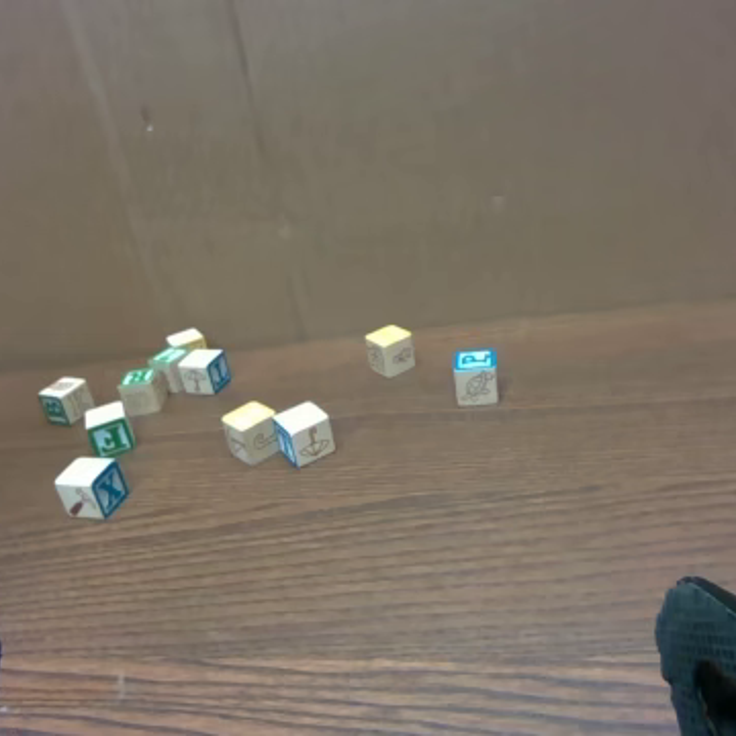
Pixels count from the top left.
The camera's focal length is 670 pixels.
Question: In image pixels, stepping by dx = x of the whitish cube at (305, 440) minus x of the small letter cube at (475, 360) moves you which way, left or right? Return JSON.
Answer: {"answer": "left"}

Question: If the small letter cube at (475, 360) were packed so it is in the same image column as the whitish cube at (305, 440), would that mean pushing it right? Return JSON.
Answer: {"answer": "no"}

